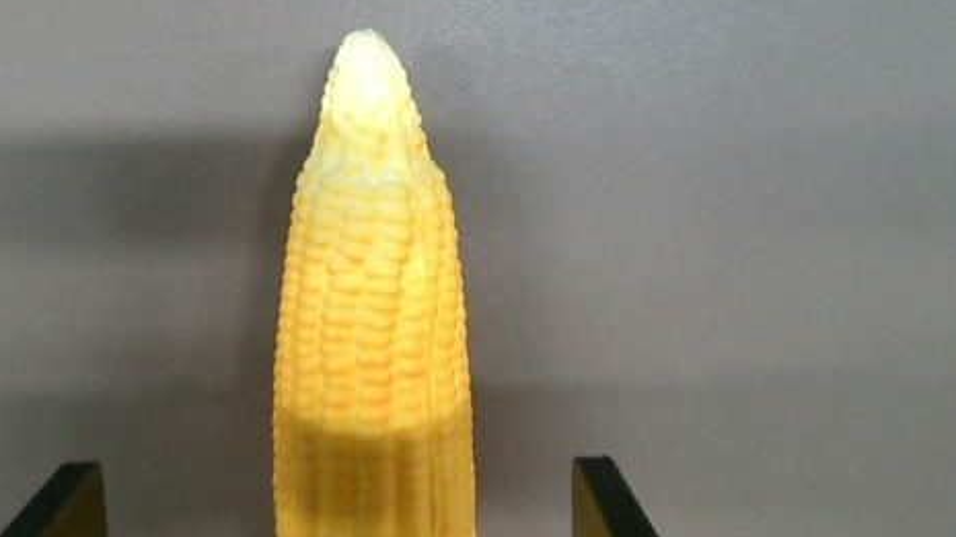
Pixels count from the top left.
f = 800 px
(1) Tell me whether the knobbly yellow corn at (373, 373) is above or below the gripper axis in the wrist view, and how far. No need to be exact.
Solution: 19 millimetres up in the wrist view.
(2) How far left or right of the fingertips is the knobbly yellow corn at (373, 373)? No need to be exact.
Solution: 7 millimetres right or so.
